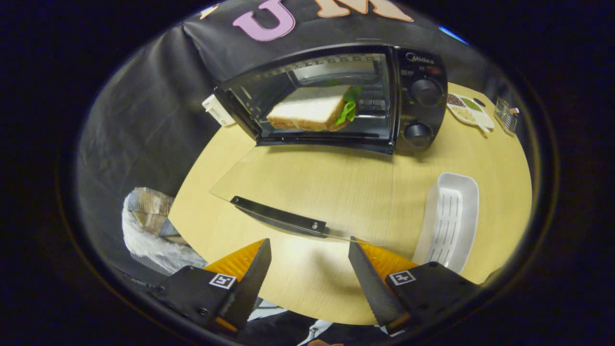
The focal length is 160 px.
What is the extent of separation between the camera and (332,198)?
0.232 meters

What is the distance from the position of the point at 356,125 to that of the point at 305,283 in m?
0.296

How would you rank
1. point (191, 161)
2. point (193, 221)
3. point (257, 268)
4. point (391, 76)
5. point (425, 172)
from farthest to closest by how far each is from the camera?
point (191, 161) > point (193, 221) > point (425, 172) > point (391, 76) > point (257, 268)

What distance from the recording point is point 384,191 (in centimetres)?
20.7

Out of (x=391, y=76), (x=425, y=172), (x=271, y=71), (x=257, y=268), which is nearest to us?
(x=257, y=268)

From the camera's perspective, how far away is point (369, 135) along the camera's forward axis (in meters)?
0.226

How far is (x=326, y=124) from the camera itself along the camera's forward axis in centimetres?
18.8

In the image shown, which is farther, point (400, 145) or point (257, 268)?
point (400, 145)

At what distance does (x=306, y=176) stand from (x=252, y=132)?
0.156 m

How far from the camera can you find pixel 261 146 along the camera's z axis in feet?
1.196

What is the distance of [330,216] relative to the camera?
21.9 centimetres

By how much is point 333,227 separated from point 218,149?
45.1 cm

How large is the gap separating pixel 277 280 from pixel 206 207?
0.269m

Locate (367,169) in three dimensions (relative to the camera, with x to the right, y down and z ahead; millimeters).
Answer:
(88, -18, 236)

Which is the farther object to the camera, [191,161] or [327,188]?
[191,161]

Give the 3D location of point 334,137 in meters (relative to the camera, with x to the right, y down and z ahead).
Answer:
(0.039, -0.080, 0.254)

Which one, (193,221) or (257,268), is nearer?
(257,268)

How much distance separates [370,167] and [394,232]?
11.9 centimetres

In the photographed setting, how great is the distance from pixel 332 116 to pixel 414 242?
0.218 meters

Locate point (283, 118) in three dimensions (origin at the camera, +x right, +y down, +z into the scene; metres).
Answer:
(-0.040, -0.103, 0.215)

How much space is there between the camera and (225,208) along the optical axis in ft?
0.994

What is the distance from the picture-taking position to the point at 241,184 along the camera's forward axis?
0.321 m

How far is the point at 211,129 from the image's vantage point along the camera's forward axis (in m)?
0.682
